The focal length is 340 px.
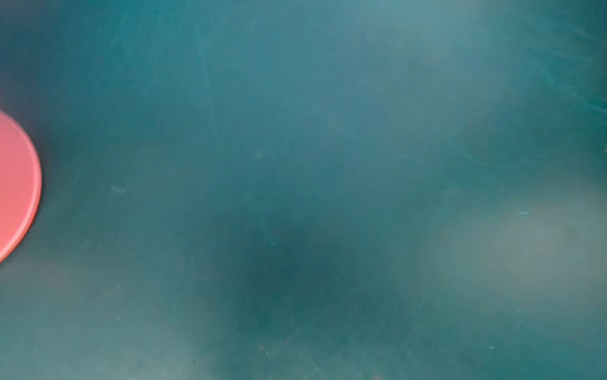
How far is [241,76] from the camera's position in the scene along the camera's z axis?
20.3cm

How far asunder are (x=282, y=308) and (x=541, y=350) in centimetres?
14.0

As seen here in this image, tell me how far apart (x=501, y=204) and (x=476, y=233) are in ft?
0.077

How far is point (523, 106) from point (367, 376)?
0.178 metres

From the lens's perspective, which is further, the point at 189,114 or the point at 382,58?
the point at 382,58

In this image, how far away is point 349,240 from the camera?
0.185m

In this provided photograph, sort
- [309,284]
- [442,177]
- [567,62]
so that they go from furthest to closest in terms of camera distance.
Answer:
[567,62]
[442,177]
[309,284]

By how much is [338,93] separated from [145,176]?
120 mm

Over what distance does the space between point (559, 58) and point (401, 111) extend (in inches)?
4.49

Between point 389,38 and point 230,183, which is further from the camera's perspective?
point 389,38

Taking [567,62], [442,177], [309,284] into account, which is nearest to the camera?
[309,284]

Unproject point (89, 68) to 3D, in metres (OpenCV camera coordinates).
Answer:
(-0.124, -0.065, 0.194)

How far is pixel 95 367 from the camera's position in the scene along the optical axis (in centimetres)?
15.5

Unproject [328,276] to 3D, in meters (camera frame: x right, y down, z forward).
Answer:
(0.013, 0.044, 0.179)

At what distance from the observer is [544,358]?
18.1 cm

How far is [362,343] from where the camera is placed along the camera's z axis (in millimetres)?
172

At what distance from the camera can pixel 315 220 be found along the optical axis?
18.6cm

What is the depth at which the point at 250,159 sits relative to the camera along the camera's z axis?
191 mm

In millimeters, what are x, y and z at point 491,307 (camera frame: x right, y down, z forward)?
(101, 60, 185)

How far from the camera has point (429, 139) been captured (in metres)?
0.206

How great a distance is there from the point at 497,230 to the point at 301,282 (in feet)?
0.379

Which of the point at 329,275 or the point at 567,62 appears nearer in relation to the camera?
the point at 329,275

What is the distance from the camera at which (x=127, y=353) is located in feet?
0.520
